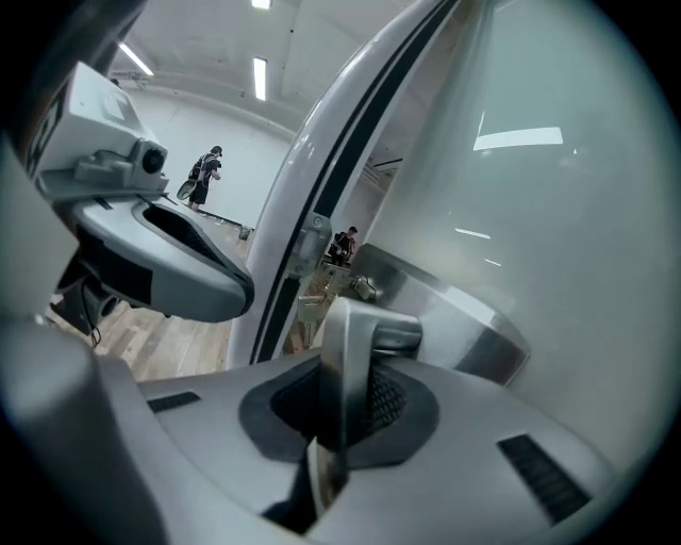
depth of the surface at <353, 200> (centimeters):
480.1
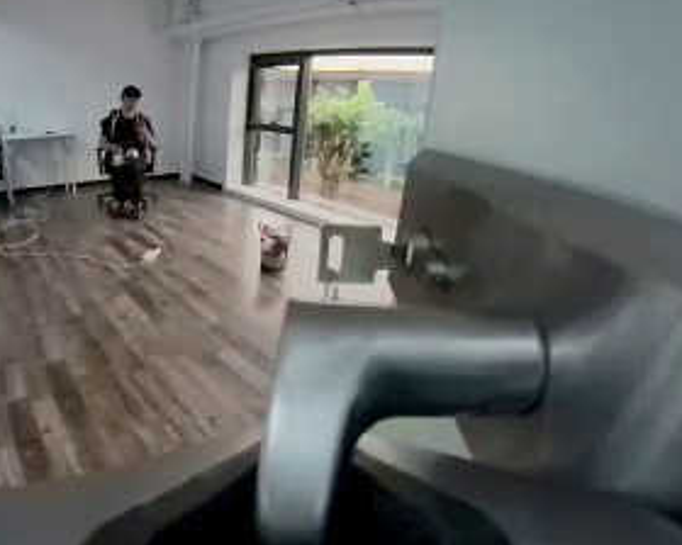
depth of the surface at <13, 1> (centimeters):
247.7
